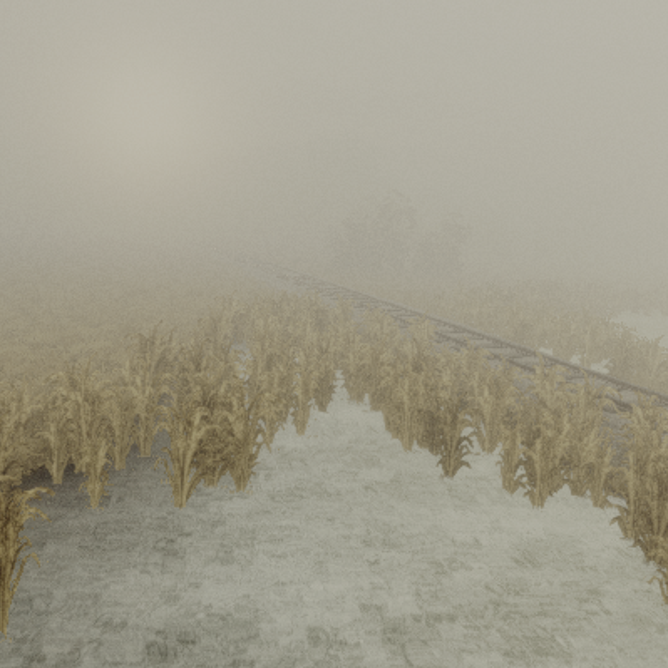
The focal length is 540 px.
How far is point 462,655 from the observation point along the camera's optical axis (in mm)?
6962

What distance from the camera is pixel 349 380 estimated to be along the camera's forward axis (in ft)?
49.1

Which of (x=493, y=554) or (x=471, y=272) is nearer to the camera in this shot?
(x=493, y=554)

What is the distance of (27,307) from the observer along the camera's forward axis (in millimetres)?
23256

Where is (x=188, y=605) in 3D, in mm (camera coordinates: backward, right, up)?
(-7566, -1819, -3364)

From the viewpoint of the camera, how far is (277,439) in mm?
12543

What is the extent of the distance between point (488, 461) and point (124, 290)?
21.8 metres

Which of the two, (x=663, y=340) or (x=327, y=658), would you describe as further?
(x=663, y=340)

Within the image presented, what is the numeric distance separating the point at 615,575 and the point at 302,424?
21.7 ft

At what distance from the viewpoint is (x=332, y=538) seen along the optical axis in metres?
9.08

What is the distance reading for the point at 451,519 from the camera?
978cm

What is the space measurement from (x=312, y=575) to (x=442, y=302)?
2036 centimetres

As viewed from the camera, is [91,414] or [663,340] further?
[663,340]

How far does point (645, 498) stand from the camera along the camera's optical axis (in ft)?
27.1

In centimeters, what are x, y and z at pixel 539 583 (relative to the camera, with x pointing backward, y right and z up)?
(-828, 303, -355)

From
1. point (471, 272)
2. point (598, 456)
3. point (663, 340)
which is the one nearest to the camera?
point (598, 456)

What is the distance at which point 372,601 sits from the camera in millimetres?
7759

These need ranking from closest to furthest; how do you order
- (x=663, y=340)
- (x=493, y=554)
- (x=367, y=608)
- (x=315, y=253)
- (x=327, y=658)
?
1. (x=327, y=658)
2. (x=367, y=608)
3. (x=493, y=554)
4. (x=663, y=340)
5. (x=315, y=253)

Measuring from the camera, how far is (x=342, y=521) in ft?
31.3

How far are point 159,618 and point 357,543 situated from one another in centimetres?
301

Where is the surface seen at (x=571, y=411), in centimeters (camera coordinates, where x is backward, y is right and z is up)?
(-1141, 505, -156)
